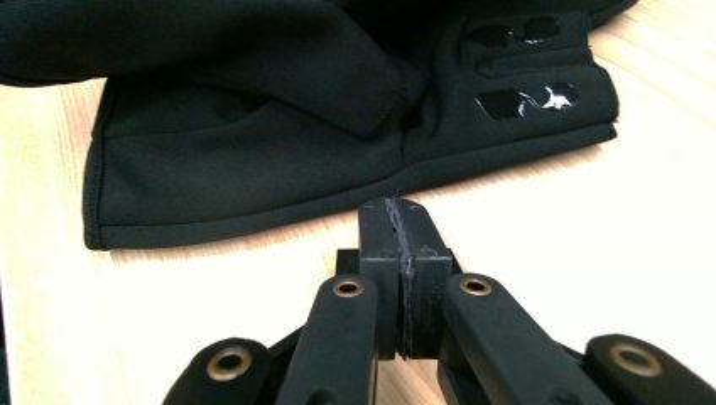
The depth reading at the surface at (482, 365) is 2.2 in.
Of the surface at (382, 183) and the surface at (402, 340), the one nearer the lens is the surface at (402, 340).
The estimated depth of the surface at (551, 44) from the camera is 6.1 in.
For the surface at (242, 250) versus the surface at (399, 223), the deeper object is the surface at (242, 250).
